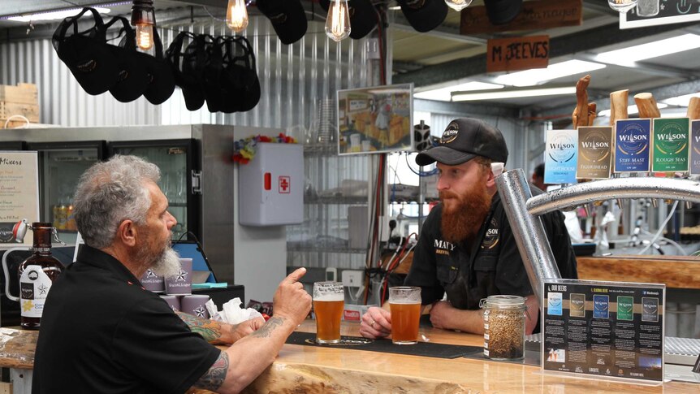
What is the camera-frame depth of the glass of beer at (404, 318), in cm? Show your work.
Opposite edges: (404, 286), (404, 344)
True span across the line of sight ≈ 17.4 cm
Apparent span = 344 - 286 = 58 px
Focal length ≈ 820 px
Depth = focal length × true span / apparent span = 820 × 17.4 / 58 = 246.0 cm
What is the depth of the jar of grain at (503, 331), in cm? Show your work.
Opposite edges: (503, 294), (503, 361)
True span across the line of sight ≈ 17.1 cm
Apparent span = 361 - 294 = 67 px
Depth = focal length × true span / apparent span = 820 × 17.1 / 67 = 209.3 cm
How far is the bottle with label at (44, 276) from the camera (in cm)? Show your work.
Opposite edges: (53, 227), (23, 328)
True span across the line of sight ≈ 36.3 cm
Apparent span = √((53 - 23)² + (328 - 227)²) = 105 px
Depth = focal length × true span / apparent span = 820 × 36.3 / 105 = 283.5 cm
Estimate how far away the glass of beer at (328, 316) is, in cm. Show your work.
Opposite edges: (328, 281), (328, 344)
True span across the line of sight ≈ 18.7 cm
Apparent span = 344 - 281 = 63 px
Depth = focal length × true span / apparent span = 820 × 18.7 / 63 = 243.4 cm
